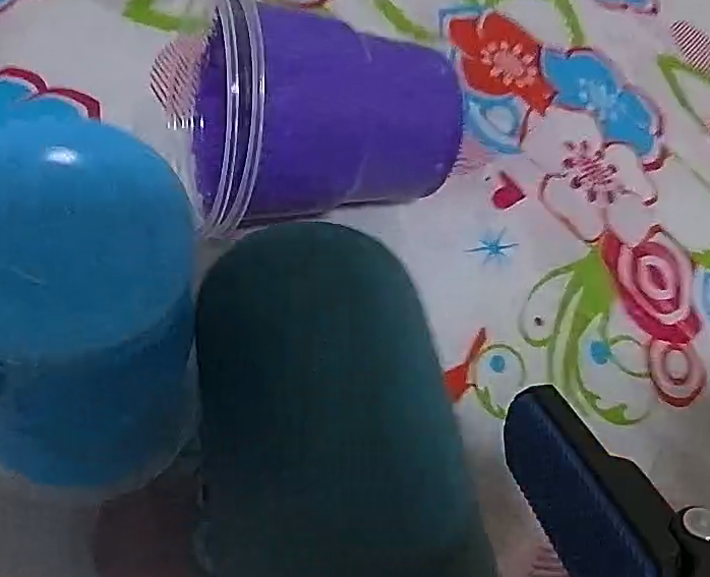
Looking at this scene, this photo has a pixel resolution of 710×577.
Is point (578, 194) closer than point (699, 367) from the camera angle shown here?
No

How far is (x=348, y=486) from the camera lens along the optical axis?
0.106 m

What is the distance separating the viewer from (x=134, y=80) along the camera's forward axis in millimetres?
223

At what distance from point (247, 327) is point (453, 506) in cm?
5.4

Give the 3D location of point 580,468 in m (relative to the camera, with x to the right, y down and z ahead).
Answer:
(0.037, 0.029, 0.094)

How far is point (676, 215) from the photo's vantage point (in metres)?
0.255

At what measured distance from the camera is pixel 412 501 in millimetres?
106

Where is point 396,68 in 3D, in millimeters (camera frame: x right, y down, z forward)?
(14, -64, 177)

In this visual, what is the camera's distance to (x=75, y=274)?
0.101 m

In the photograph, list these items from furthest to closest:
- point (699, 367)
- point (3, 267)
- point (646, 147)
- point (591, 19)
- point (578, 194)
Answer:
1. point (591, 19)
2. point (646, 147)
3. point (578, 194)
4. point (699, 367)
5. point (3, 267)

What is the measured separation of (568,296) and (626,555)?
0.501 ft

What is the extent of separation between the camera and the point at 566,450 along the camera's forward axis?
0.099 m

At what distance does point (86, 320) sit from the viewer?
9.9cm

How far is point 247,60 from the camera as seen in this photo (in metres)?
0.154

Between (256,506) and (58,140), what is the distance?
0.079 meters

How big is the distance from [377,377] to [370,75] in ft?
0.306

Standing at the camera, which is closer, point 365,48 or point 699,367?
point 365,48

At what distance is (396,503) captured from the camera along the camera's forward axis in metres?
0.105

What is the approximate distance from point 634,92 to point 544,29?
0.058 m

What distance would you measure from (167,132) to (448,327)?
12.1 cm

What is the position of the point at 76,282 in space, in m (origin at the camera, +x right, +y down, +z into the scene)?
(-0.048, 0.000, 0.101)

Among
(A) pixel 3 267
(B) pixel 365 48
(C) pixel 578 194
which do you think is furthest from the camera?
(C) pixel 578 194
